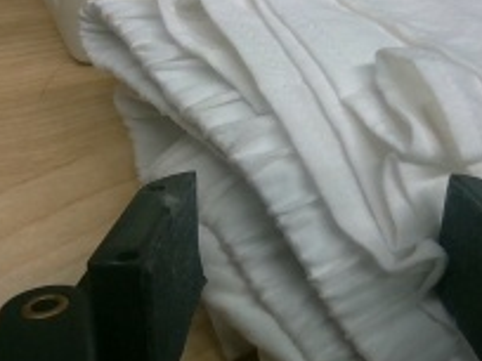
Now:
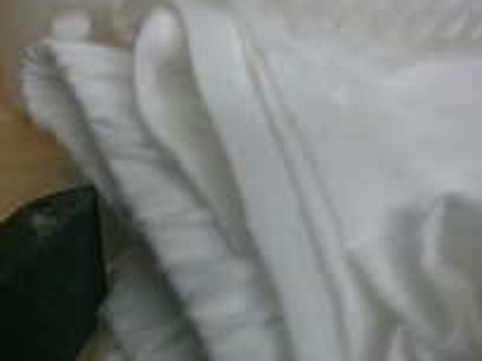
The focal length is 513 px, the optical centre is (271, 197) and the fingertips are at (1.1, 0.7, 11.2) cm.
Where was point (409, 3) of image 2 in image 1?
out of view
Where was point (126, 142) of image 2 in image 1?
[165, 59]
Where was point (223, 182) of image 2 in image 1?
[238, 68]
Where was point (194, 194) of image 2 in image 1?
[224, 82]
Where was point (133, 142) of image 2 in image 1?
[171, 58]
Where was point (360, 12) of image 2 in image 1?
out of view
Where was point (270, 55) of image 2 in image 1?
out of view
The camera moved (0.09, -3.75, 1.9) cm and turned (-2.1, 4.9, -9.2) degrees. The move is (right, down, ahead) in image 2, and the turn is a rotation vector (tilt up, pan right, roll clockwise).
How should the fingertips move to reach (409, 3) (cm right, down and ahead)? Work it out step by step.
In image 1: out of view, so can't triangulate
Depth ≈ 16.4 cm
Right of the camera = (x − centre x) × depth / focal length = (409 − 271) × 16.4 / 513 = 4.4 cm
Down from the camera = (y − centre y) × depth / focal length = (3 − 197) × 16.4 / 513 = -6.2 cm
Offset = (right, down, depth) − fingertips = (4.4, -6.2, 16.4) − (1.1, 0.7, 11.2) = (3.3, -6.9, 5.2) cm
Is that point where the fingertips would close? no
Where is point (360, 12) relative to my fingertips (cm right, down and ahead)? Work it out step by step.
In image 1: out of view, so can't triangulate
Depth ≈ 16.0 cm
Right of the camera = (x − centre x) × depth / focal length = (360 − 271) × 16.0 / 513 = 2.8 cm
Down from the camera = (y − centre y) × depth / focal length = (12 − 197) × 16.0 / 513 = -5.8 cm
Offset = (right, down, depth) − fingertips = (2.8, -5.8, 16.0) − (1.1, 0.7, 11.2) = (1.7, -6.5, 4.8) cm
Is that point where the fingertips would close? no
